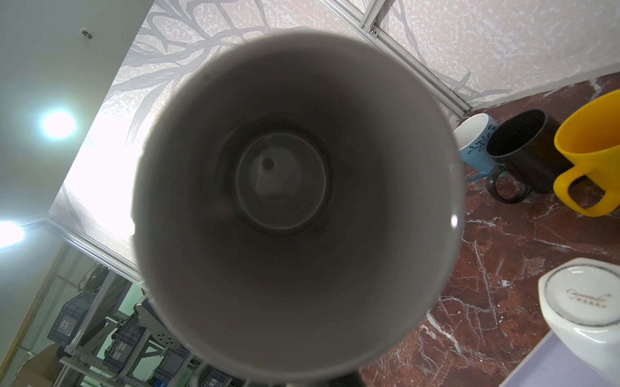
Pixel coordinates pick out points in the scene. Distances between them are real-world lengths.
Going straight from the spot at (509,223) to the spot at (467,316) covers 6.3 inches.
The distance between the lens and the spot at (467,316) is 13.4 inches.
The spot at (65,75) lies at roughly 62.4 inches from the camera.
Along the camera's viewing axis, the spot at (468,314) is 13.4 inches out.
Between the spot at (394,351) and the spot at (130,62), the one more in the foreground is the spot at (394,351).
The photo places the spot at (474,56) at a depth of 20.7 inches.
